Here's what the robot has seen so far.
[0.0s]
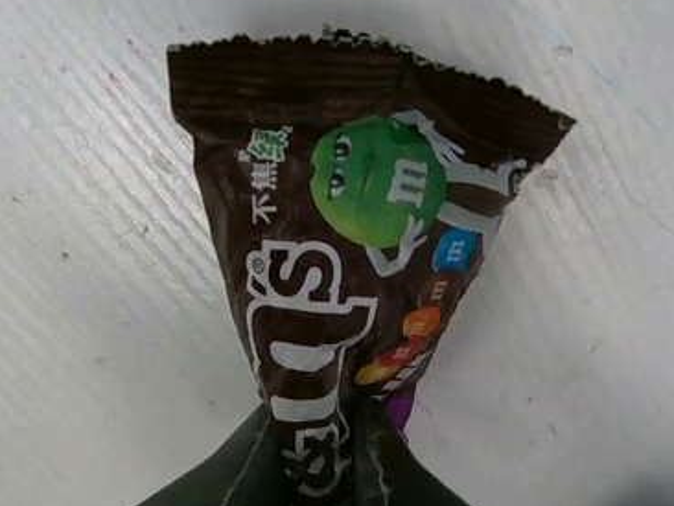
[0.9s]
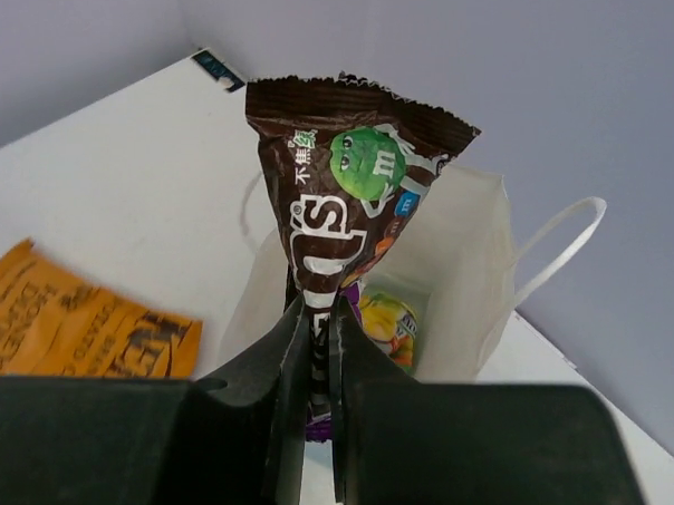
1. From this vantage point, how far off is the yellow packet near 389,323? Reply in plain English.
Its depth is about 45.2 cm.
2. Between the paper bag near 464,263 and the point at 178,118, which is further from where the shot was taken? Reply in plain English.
The point at 178,118 is further.
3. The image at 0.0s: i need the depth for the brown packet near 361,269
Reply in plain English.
It's about 11.4 cm away.
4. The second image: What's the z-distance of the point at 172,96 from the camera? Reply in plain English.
Roughly 68.7 cm.
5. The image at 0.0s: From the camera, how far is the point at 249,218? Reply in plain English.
It's roughly 11.4 cm from the lens.
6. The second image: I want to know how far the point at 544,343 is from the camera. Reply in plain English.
Maybe 52.5 cm.
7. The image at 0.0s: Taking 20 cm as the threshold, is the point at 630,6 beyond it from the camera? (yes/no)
No
